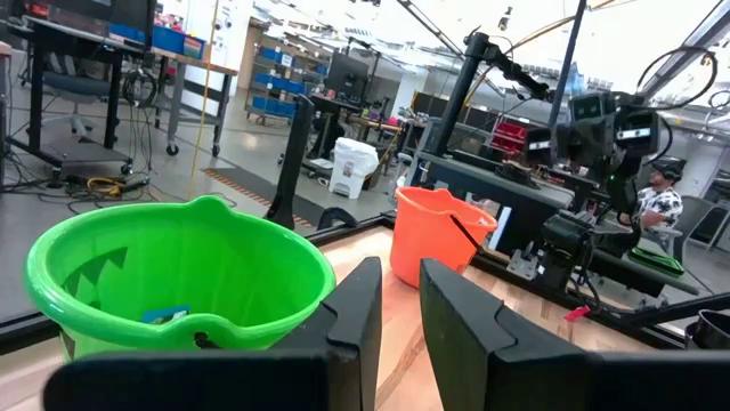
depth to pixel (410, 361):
0.39 metres.
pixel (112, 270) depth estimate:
0.24 metres.
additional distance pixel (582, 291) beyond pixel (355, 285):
0.71 metres.
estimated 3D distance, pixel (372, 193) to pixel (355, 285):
4.95 metres.
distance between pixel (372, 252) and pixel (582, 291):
0.48 metres.
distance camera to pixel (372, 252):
0.68 metres.
